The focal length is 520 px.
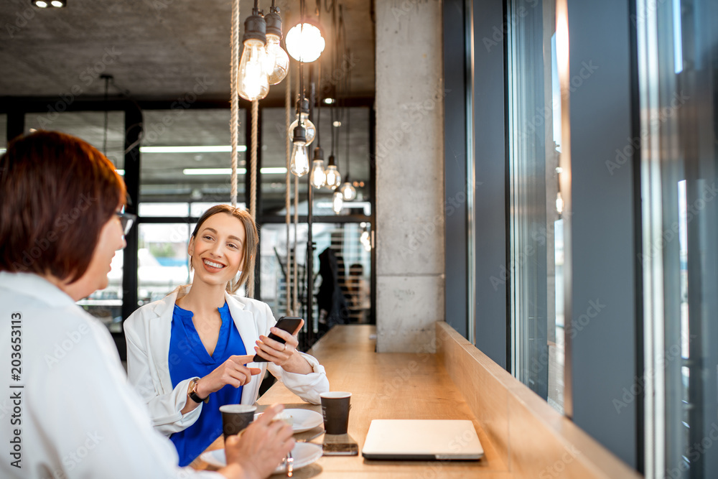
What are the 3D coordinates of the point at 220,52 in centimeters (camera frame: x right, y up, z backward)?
(-144, 194, -543)

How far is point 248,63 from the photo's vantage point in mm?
1433

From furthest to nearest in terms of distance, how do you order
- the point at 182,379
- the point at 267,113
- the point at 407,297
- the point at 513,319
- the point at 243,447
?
the point at 267,113 > the point at 407,297 > the point at 513,319 > the point at 182,379 > the point at 243,447

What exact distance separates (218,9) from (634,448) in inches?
181

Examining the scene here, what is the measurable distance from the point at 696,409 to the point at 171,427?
134 centimetres

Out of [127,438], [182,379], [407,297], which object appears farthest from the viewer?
[407,297]

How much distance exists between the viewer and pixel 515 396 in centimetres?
114

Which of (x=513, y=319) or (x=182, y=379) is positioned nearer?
(x=182, y=379)

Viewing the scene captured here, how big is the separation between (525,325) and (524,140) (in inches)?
29.6

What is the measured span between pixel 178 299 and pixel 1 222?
1.05 meters

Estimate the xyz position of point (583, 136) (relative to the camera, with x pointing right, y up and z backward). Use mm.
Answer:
(447, 206, -1041)

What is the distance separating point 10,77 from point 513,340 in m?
6.58

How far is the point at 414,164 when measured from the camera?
309cm

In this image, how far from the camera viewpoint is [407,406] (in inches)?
68.4

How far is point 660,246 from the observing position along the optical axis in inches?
42.8

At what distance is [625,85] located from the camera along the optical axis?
1.06 m

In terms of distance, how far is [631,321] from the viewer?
105cm

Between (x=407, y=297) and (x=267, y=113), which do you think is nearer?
(x=407, y=297)

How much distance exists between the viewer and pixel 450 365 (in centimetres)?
227

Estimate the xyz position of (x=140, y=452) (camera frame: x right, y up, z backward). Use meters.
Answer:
(-0.33, -0.33, -0.80)

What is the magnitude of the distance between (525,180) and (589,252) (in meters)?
1.15

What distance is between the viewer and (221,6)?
176 inches
